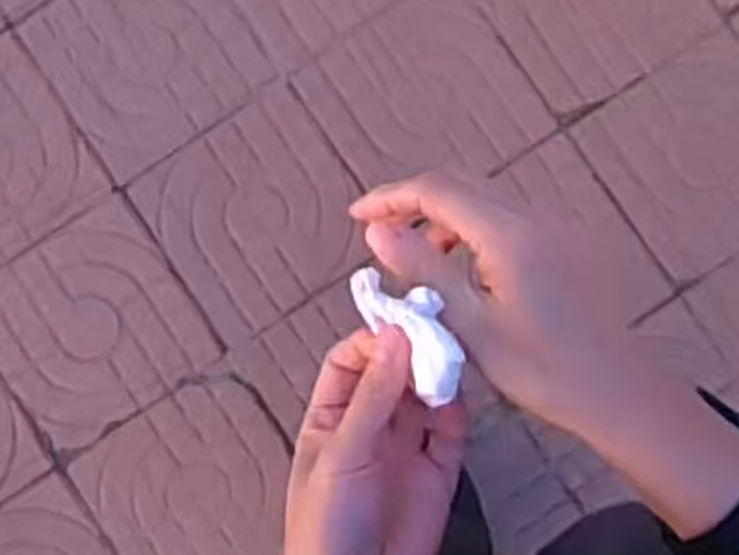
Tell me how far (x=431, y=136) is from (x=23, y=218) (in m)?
0.533

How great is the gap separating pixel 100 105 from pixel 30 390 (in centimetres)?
37.7

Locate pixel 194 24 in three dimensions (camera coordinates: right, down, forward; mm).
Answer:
(-227, -327, 1522)

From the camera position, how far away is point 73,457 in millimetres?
1450

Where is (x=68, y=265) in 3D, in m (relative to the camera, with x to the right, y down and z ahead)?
(-0.384, -0.015, 1.488)

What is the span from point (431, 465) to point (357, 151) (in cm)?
103.7

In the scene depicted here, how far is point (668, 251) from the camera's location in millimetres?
1437

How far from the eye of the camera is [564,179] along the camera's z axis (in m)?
1.447

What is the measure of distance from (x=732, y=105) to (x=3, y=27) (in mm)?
948

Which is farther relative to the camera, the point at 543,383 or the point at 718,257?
the point at 718,257

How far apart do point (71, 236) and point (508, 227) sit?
3.753ft

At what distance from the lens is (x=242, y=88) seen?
1.503 meters

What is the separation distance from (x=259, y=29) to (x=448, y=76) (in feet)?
0.828

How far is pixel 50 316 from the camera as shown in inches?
58.33

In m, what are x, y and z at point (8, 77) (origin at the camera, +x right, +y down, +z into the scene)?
(-0.469, -0.259, 1.530)

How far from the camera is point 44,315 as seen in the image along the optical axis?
1483 millimetres

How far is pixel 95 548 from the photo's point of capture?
56.47 inches

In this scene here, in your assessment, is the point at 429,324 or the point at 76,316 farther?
the point at 76,316

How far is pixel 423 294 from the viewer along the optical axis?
44.1 cm

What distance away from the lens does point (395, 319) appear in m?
0.438
